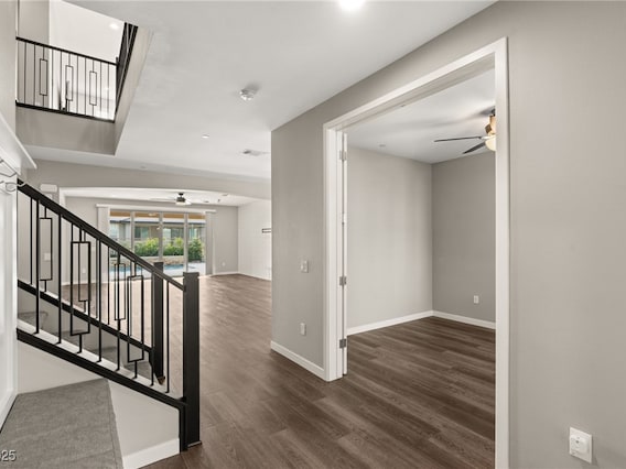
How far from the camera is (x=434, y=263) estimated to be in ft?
18.4

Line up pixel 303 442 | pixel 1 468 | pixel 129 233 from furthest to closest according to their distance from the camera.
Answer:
pixel 129 233
pixel 303 442
pixel 1 468

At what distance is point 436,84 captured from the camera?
2142 millimetres

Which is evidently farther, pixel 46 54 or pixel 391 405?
pixel 46 54

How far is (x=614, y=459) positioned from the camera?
138 cm

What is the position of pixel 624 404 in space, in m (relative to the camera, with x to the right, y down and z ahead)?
(1.29, 0.71, 1.36)

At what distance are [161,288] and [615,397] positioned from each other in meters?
3.01

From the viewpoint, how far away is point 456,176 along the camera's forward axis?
5268mm

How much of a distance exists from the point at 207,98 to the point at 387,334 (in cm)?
374

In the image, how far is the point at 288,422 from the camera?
7.76ft

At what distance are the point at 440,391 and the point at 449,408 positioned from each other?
0.30m

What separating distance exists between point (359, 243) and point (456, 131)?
75.2 inches

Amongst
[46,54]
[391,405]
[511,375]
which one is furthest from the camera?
[46,54]

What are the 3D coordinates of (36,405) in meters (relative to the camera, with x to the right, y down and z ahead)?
(-1.46, 0.91, 1.67)

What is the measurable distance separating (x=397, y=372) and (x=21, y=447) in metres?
2.87

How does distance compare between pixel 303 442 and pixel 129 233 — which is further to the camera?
pixel 129 233

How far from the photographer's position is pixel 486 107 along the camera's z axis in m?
3.26

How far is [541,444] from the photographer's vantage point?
160cm

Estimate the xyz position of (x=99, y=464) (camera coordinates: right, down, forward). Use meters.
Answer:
(-0.89, 0.96, 1.32)

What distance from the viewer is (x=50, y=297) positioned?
2722 millimetres

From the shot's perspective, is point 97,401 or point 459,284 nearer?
point 97,401

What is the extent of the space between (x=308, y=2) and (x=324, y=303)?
7.73 feet

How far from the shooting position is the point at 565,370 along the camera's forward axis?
60.3 inches
